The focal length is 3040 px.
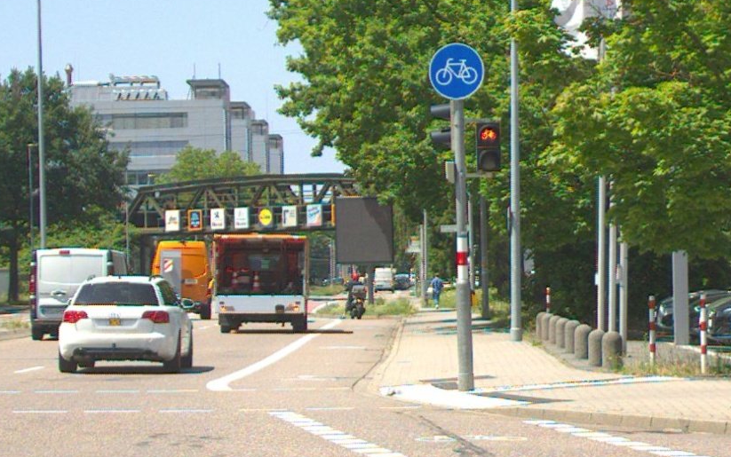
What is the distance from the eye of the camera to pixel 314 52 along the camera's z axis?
215 ft

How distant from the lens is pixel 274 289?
7281 centimetres

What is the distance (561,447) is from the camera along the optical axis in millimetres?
22751

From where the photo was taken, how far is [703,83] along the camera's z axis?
1279 inches

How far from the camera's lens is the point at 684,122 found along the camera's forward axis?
3212 centimetres

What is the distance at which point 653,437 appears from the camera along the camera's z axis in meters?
24.4

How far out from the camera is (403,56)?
210ft

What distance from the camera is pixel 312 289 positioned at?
2864 inches
